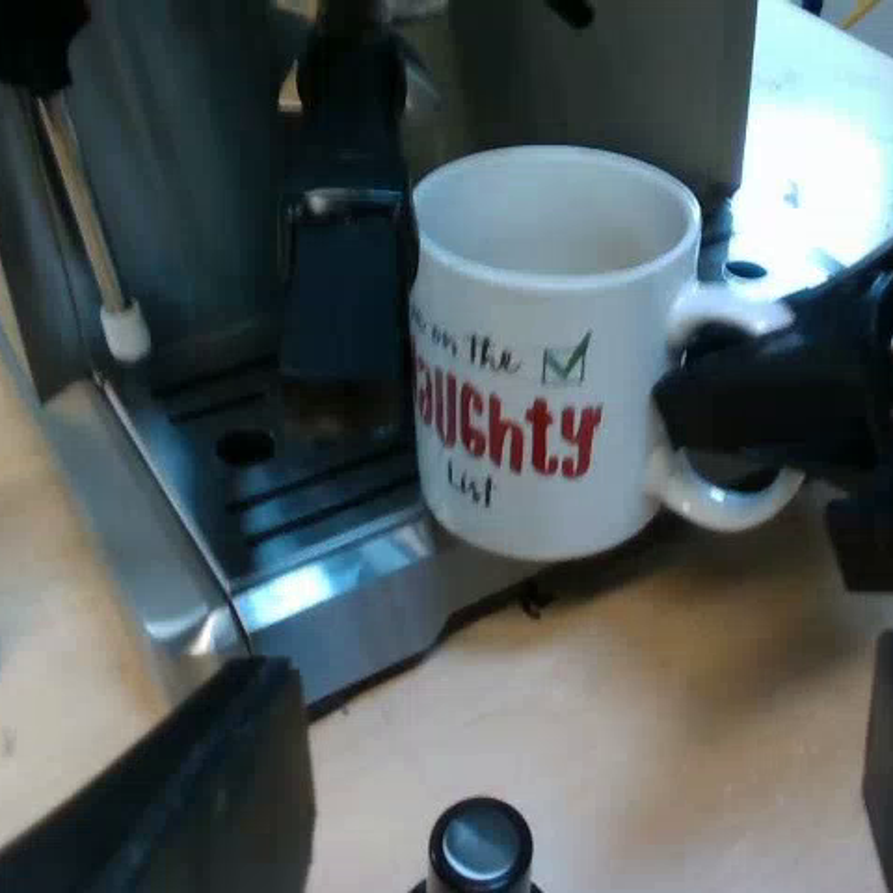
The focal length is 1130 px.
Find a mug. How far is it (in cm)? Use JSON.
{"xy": [560, 296], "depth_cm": 27.5}
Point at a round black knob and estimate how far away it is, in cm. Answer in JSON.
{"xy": [482, 841], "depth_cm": 26.2}
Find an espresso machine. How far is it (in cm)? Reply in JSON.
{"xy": [199, 175], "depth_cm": 35.4}
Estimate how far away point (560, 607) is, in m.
0.403
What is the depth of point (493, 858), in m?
0.259
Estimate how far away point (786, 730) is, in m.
0.373
